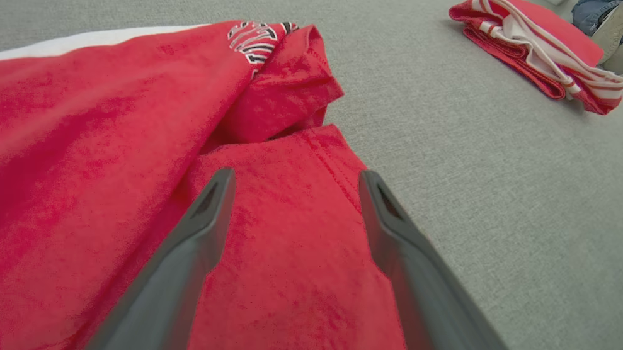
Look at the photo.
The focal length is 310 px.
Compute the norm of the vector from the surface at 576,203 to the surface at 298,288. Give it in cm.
24
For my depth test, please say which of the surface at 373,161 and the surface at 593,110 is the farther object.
surface at 593,110
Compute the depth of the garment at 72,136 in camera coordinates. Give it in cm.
11
